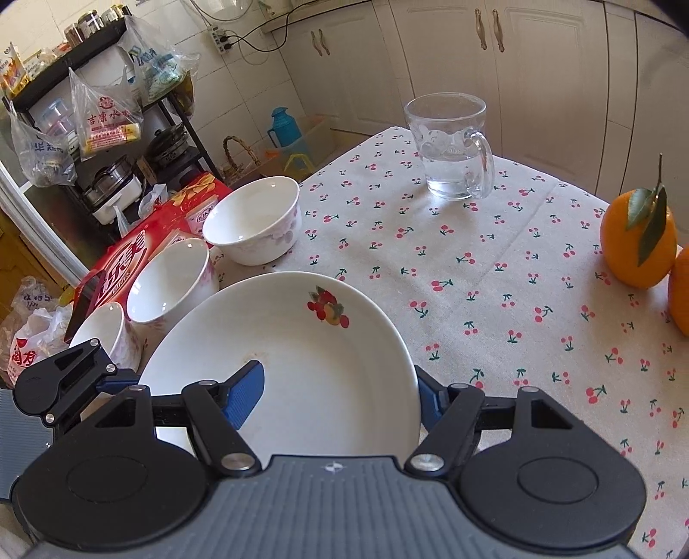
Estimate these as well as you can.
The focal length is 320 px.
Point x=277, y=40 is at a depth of 129.0 cm.
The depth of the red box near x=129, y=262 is 51.8 cm.
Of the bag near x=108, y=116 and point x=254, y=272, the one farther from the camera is the bag near x=108, y=116.
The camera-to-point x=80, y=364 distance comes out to 17.2 cm.
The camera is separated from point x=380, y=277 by 27.4 cm.
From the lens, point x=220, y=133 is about 147.2 cm away.
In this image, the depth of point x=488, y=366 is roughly 19.7 cm.
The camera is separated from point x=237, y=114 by 146.8 cm.
